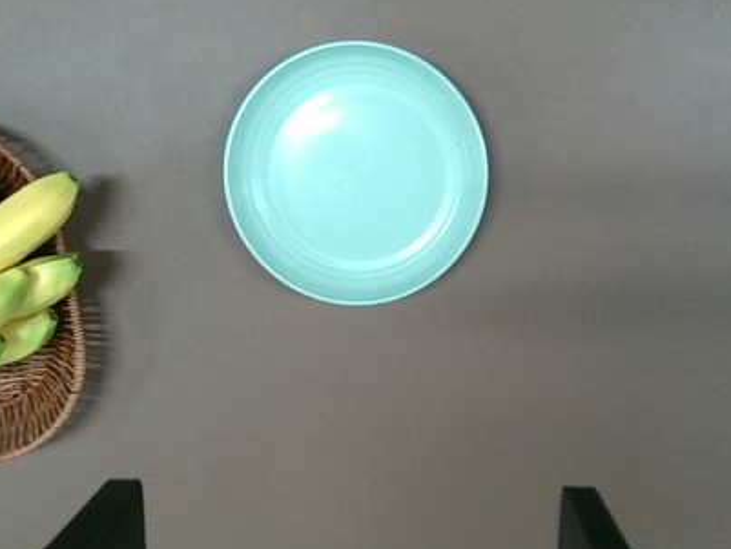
Query: Measure the spot at pixel (569, 506) to the spot at pixel (708, 179), straight line. I need it in mm. Answer in a sentence.
Result: In the real scene, the spot at pixel (569, 506) and the spot at pixel (708, 179) are separated by 483 mm, point to point.
Query: What is the distance between the camera and the spot at pixel (135, 332) (mm)? Answer in a sentence.
Result: In camera coordinates, the spot at pixel (135, 332) has a depth of 595 mm.
Query: What's the straight distance from the plate at (356, 172) over to the spot at pixel (483, 145) (mm)? Answer in a sentence.
Result: The distance from the plate at (356, 172) to the spot at pixel (483, 145) is 101 mm.
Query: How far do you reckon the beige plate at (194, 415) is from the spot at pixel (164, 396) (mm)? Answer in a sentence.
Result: I can't tell, because I don't see any beige plate.
